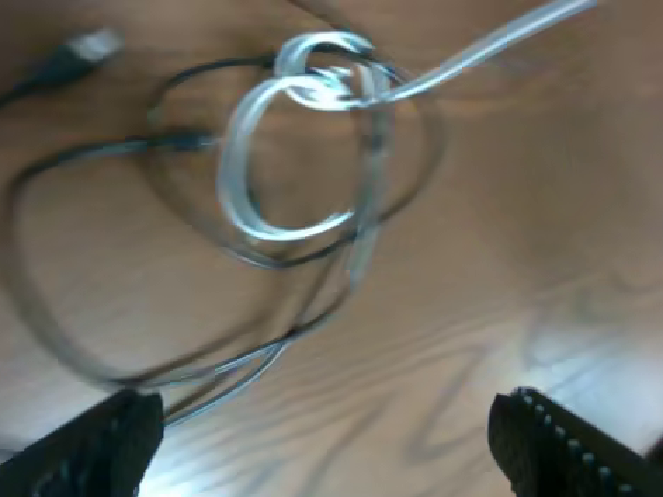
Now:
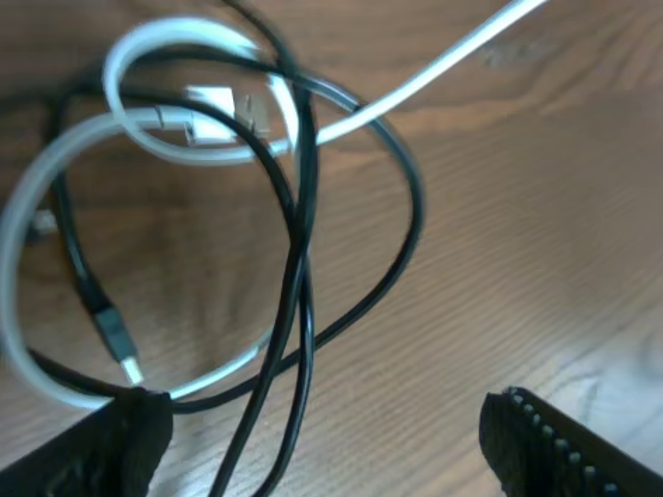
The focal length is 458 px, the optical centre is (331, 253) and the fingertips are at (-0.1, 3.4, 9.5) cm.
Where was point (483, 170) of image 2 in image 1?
[475, 148]
